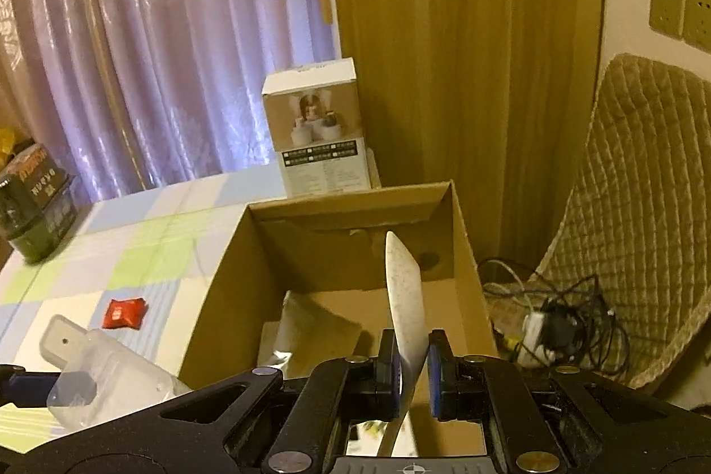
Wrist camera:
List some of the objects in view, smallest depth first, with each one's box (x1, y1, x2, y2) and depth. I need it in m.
1. cardboard box: [179, 183, 496, 456]; 0.450 m
2. red candy packet: [102, 298, 148, 329]; 0.456 m
3. cardboard box: [263, 58, 370, 197]; 0.559 m
4. black power adapter: [539, 299, 587, 365]; 0.758 m

